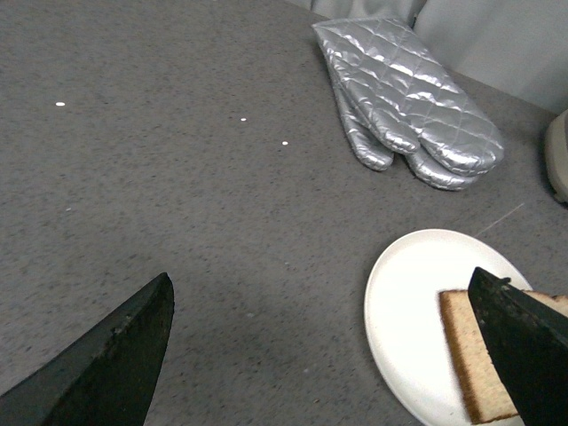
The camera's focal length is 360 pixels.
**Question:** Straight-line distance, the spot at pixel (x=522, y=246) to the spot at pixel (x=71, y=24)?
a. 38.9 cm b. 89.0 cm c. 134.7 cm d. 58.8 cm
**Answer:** d

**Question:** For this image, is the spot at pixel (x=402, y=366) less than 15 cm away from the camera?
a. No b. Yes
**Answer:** a

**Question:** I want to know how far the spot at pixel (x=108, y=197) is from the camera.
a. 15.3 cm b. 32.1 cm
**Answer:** b

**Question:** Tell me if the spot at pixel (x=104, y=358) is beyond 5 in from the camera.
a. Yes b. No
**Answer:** b

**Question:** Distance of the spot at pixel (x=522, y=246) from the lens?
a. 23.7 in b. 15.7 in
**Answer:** b

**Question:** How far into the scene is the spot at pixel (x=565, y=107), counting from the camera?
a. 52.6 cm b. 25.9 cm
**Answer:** a

